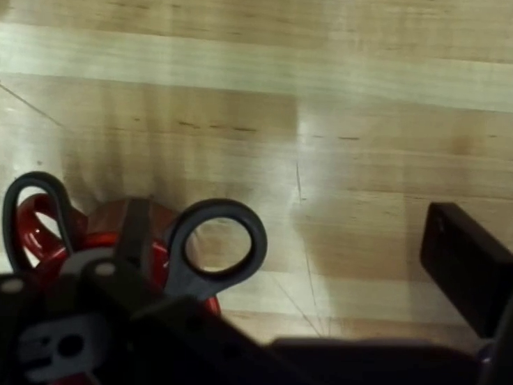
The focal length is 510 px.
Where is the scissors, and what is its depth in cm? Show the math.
Pixel: (194, 282)
Edge pixels: (167, 247), (266, 252)
Apparent size = √((266 - 167)² + (252 - 247)²) = 99 px
Physical size ≈ 4.1 cm
Depth = focal length · physical size / apparent size = 510 · 4.1 / 99 = 21.1 cm
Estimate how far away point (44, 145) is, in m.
0.289
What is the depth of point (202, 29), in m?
0.278
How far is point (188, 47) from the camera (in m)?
0.280
